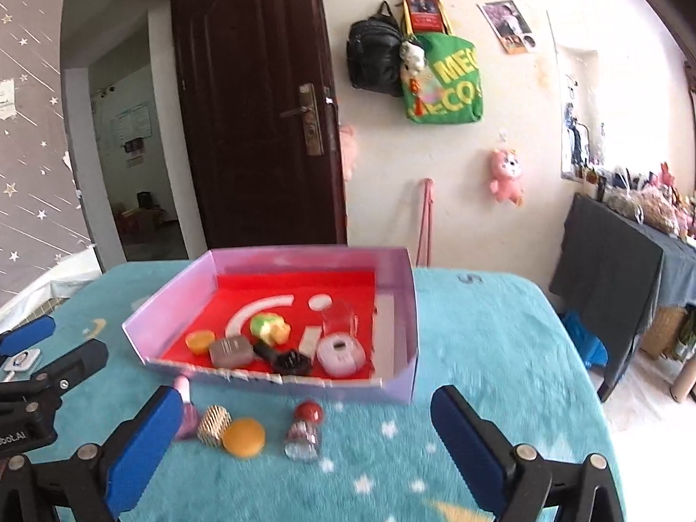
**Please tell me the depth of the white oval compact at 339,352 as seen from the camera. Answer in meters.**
~0.301 meters

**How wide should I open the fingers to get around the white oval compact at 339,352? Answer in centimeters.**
~4.6 centimeters

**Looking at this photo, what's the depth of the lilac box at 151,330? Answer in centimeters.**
~35.1 centimeters

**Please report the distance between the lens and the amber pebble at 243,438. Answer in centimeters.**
~23.4 centimeters

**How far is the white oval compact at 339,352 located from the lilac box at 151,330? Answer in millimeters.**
~239 millimeters

